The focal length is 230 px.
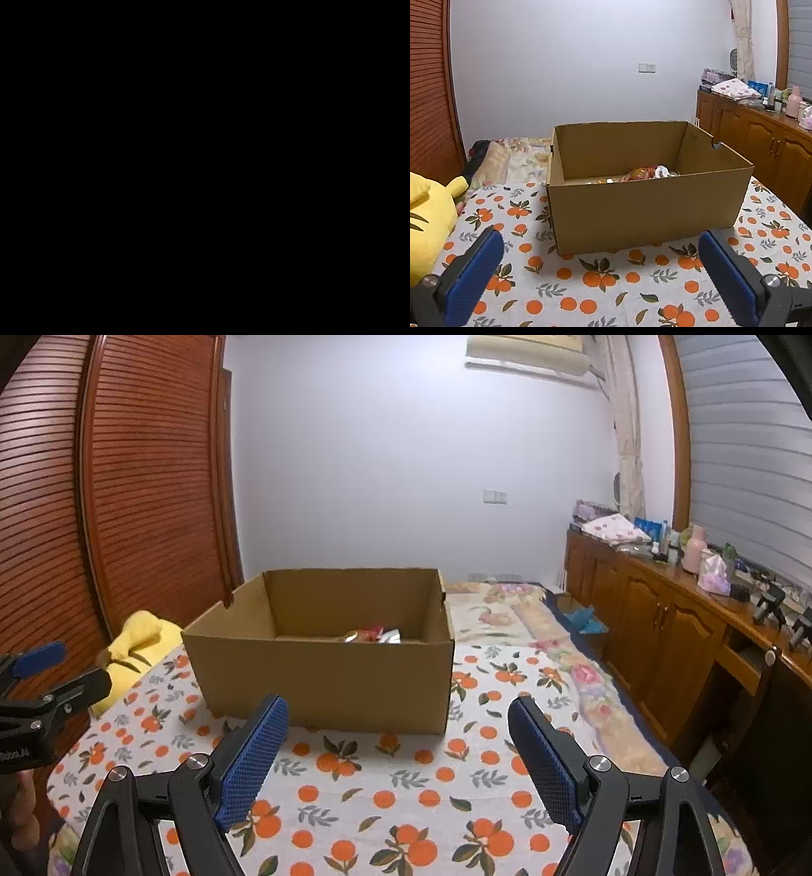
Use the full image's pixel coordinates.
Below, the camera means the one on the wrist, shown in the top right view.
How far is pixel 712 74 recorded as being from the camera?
2.029 metres

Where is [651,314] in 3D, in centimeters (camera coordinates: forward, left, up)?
(23.1, -4.9, -17.7)

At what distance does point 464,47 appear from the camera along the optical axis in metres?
1.640

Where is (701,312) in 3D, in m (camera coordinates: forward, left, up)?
(0.227, -0.111, -0.180)

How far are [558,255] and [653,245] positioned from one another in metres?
0.143

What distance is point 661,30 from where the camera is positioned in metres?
1.949

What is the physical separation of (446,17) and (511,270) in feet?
4.138

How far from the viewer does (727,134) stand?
1887 mm

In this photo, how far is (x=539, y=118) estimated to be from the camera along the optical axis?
210.7 cm

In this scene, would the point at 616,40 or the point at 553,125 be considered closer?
the point at 616,40

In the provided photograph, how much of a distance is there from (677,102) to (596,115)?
0.856 metres

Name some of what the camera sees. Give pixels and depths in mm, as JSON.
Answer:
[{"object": "open cardboard box", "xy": [641, 215], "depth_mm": 303}, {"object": "orange-print sheet", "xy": [588, 294], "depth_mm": 256}, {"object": "yellow plush toy", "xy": [413, 223], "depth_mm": 398}]

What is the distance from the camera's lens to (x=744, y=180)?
1.045ft

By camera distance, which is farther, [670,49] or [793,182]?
[670,49]

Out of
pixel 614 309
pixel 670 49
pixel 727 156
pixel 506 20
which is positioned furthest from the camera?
pixel 670 49

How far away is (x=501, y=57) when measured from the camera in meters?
1.777

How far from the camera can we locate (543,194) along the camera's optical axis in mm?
456

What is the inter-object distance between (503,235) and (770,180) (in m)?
1.691
